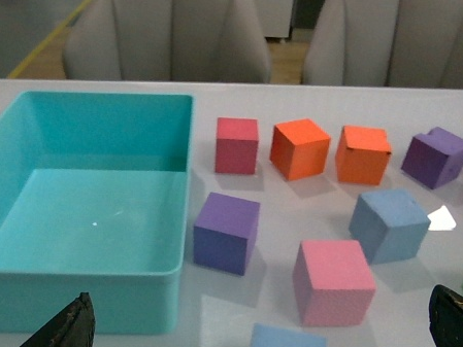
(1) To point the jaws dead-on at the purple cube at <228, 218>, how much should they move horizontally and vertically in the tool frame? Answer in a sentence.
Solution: It's 0.3 inches right and 6.4 inches down in the gripper's frame.
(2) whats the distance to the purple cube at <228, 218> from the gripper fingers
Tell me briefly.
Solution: Close to 13.1 inches.
